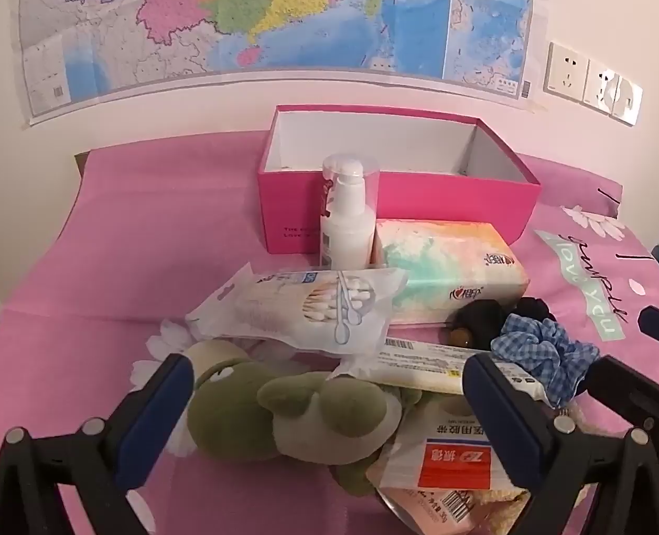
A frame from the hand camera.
Question: From this vantage point, how far off is the point at (x=115, y=35)? (in centimetres)
Answer: 32.0 cm

Question: The point at (x=217, y=95) to the point at (x=304, y=254), how far? (in centimetres)
Answer: 29.2 cm

Question: How far is the point at (x=491, y=412) from where the picture was taken? (in centimetres)
Answer: 8.1 cm

